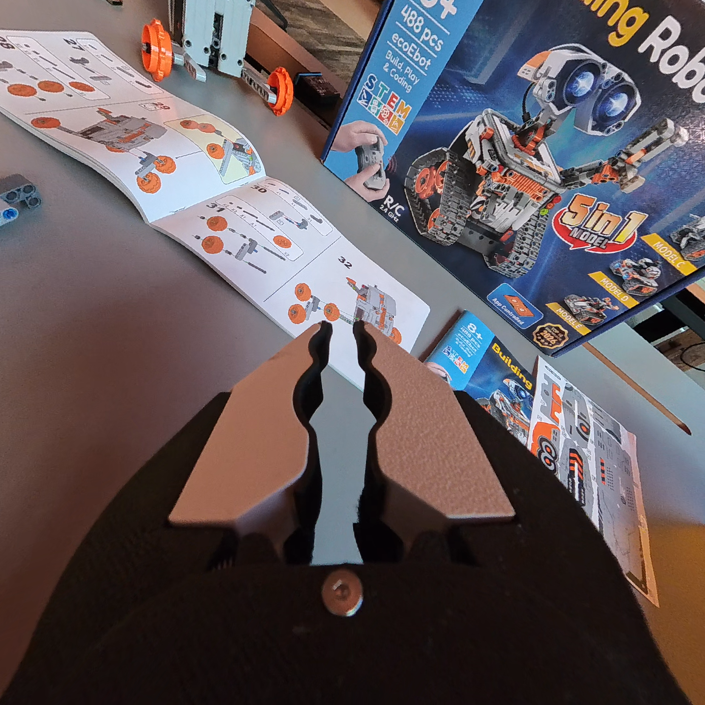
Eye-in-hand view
Distance of point (344, 190) from the lens (meters)?
Answer: 0.350
please estimate depth for point (665, 542)
Give it in meters.
Answer: 0.290
What's the camera's distance to point (414, 441) (meters)?
Answer: 0.080
